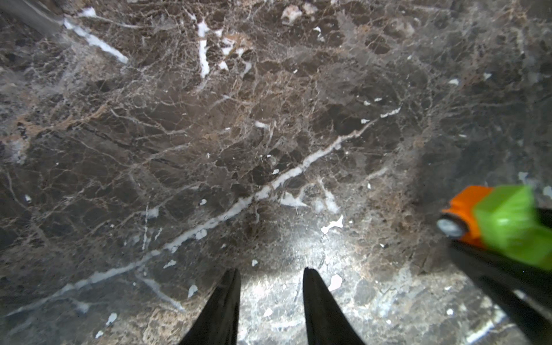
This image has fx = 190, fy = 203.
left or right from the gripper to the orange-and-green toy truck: right
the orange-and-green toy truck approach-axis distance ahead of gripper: 9 millimeters
